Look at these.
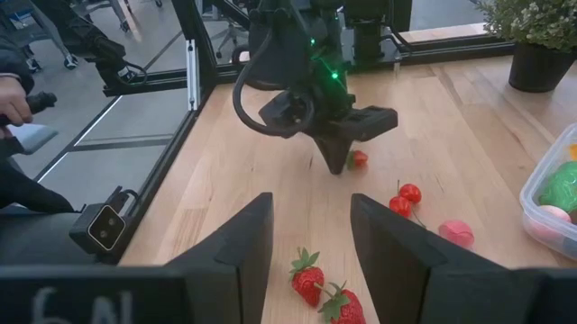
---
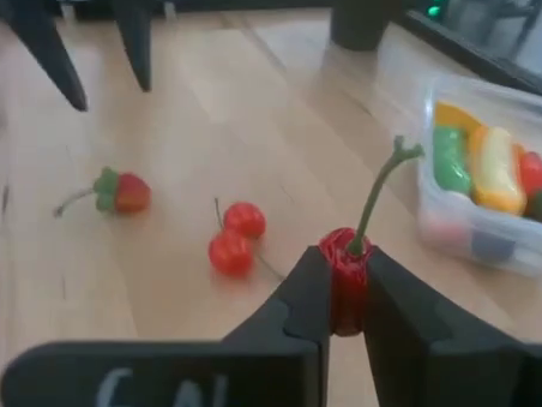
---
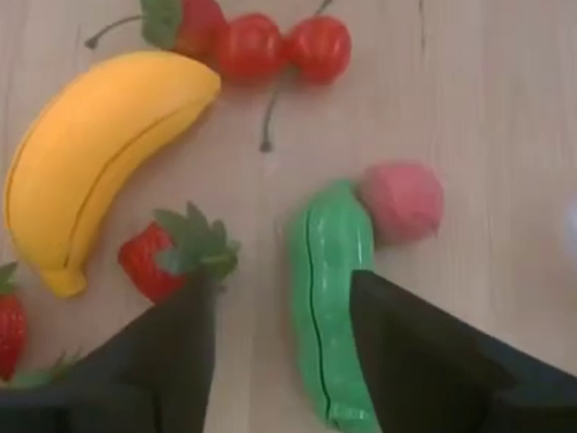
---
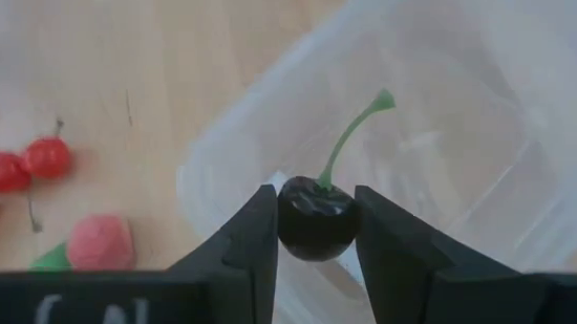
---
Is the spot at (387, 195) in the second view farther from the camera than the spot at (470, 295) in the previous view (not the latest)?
Yes.

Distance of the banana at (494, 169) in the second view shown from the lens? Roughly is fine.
270 millimetres.

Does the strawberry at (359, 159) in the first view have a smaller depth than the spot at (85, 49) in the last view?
No.

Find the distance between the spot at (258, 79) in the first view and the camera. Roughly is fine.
284 millimetres.

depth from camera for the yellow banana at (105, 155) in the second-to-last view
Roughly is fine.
153 millimetres.

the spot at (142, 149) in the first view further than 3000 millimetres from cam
No.

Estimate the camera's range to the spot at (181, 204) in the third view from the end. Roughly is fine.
267 millimetres.

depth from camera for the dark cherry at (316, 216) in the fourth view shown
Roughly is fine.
99 millimetres.

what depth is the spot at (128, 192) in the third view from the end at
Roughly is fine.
252 millimetres.

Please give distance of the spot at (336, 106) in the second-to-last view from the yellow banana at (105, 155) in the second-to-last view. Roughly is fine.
98 millimetres.

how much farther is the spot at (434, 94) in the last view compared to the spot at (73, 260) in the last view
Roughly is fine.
25 millimetres.

